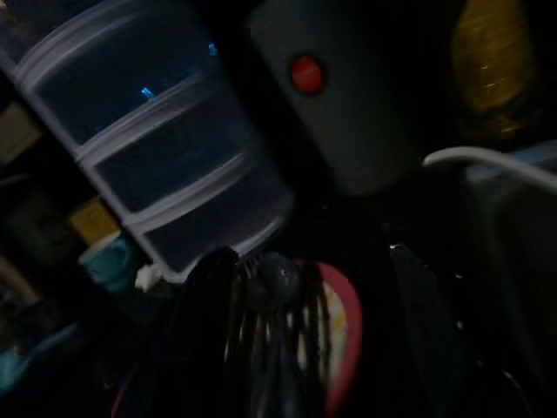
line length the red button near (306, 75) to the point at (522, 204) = 253 mm
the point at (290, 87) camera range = 403 mm
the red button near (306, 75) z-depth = 381 mm
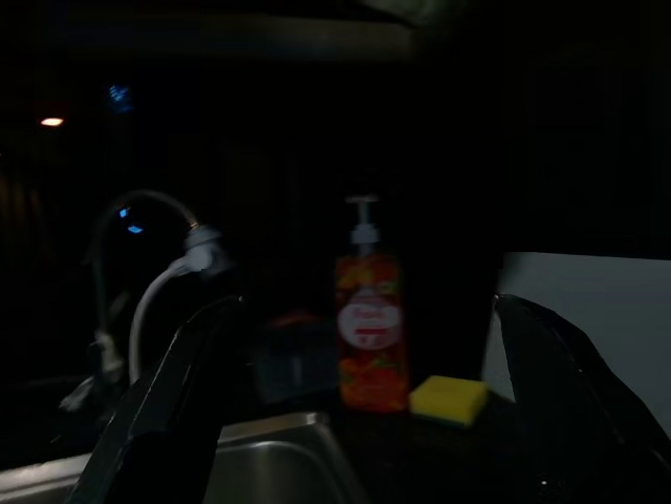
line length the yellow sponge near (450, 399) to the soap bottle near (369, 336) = 117 mm
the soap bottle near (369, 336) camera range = 502 mm
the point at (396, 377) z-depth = 507 mm
